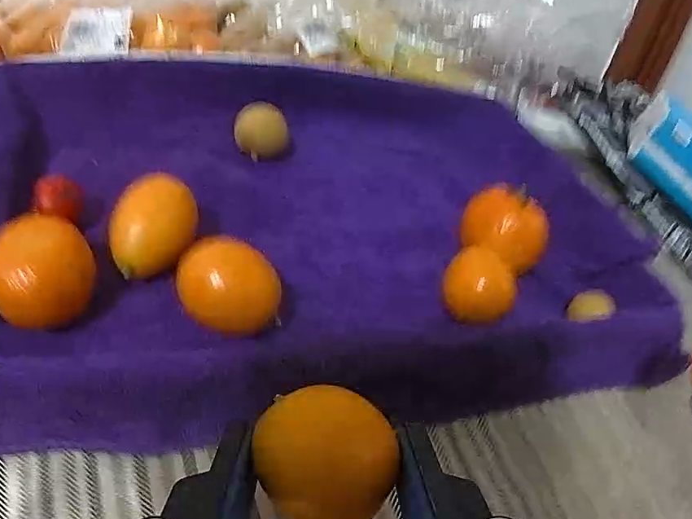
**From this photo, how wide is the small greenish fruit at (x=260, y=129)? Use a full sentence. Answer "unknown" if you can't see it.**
A gripper closing on the small greenish fruit at (x=260, y=129) needs an opening of about 1.1 inches.

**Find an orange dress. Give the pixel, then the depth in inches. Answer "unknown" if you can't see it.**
unknown

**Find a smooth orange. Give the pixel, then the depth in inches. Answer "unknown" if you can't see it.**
(x=324, y=456), 3.9 inches

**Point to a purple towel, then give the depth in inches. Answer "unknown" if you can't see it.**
(x=374, y=198), 10.1 inches

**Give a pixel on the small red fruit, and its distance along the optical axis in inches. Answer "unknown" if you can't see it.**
(x=57, y=195), 6.9 inches

